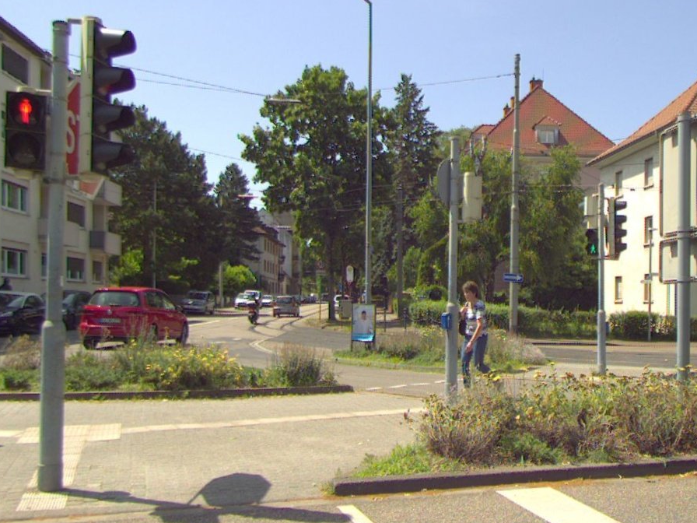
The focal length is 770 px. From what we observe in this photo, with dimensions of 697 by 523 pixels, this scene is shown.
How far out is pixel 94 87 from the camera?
614 centimetres

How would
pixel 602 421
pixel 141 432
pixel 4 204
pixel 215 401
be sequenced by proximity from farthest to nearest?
pixel 4 204, pixel 215 401, pixel 141 432, pixel 602 421

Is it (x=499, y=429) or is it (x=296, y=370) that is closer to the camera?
(x=499, y=429)

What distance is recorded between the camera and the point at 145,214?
5386 centimetres

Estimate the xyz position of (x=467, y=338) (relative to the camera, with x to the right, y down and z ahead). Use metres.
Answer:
(1.77, 1.09, 11.17)

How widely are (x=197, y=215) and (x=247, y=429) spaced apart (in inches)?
2019

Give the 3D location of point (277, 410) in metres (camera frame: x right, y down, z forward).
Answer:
(-0.81, 1.68, 9.03)

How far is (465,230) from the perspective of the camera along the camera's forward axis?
34.6 meters

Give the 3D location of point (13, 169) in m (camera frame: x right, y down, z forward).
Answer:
(-2.40, -0.63, 5.89)

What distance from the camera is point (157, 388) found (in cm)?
1060

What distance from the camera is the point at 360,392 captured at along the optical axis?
10696 mm

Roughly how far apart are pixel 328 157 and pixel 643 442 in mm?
36084

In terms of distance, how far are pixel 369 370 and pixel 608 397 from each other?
24.6 ft

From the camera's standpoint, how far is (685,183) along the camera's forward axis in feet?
26.7

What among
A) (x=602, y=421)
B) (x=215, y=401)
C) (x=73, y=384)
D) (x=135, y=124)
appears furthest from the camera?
(x=135, y=124)

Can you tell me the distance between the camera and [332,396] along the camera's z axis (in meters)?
10.2

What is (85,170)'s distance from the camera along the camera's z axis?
19.8 feet

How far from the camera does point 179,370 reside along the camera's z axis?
10944 millimetres

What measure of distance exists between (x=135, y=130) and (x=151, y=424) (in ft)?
167

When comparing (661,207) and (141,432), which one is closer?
(141,432)

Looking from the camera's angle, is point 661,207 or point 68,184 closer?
point 68,184

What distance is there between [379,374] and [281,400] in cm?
362

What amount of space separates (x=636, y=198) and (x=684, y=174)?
111 ft
